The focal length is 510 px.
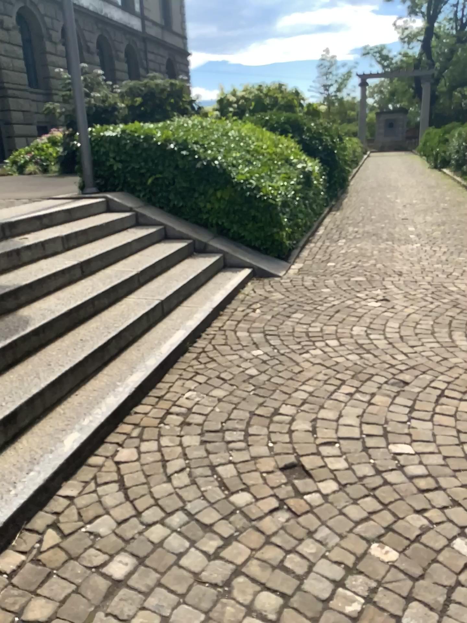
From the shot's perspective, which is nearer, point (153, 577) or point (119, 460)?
point (153, 577)

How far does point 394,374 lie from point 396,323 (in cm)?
99

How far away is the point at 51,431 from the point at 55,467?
324mm

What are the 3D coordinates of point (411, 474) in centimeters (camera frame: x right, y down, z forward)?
(80, 76, 228)

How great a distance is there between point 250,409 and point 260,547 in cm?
107

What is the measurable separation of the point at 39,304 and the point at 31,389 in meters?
0.91

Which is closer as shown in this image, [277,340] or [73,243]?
[277,340]

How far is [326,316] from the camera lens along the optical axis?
4441mm

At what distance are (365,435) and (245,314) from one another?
2.10 m

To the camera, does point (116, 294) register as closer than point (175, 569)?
No

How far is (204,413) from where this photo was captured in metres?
2.86

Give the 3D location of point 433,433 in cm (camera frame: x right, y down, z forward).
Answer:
(102, 66, 260)

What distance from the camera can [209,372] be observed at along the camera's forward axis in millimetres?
3389

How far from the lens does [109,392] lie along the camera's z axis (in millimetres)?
2908

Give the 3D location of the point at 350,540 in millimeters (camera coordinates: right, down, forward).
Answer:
(440, 880, 1903)

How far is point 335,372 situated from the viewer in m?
3.36

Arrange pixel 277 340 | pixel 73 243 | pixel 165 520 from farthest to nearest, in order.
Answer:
1. pixel 73 243
2. pixel 277 340
3. pixel 165 520

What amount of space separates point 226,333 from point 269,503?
80.9 inches

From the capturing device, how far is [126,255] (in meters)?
4.77

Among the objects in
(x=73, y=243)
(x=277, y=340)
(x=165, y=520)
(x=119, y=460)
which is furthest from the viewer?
(x=73, y=243)

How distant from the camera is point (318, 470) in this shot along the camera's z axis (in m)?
2.35

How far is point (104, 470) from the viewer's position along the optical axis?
92.2 inches

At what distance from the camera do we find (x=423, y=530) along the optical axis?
1.94m
